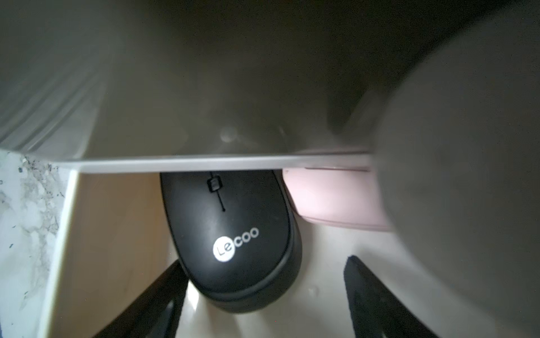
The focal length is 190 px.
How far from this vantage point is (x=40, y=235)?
189 millimetres

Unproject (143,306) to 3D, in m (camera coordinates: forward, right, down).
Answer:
(0.068, -0.043, 0.048)

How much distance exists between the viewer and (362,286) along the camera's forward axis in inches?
3.10

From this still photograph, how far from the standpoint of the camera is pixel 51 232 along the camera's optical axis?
189mm

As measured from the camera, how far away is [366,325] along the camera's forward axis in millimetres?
80

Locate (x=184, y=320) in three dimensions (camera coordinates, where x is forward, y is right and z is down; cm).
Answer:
(15.9, -6.7, 12.3)

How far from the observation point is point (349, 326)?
0.148m

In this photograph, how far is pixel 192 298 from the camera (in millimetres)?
163

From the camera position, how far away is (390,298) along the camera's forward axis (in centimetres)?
7.0

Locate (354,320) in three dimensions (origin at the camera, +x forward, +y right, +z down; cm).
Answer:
(8.7, 4.2, 6.8)

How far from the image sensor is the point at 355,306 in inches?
3.40

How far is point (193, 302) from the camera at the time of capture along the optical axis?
16.2cm
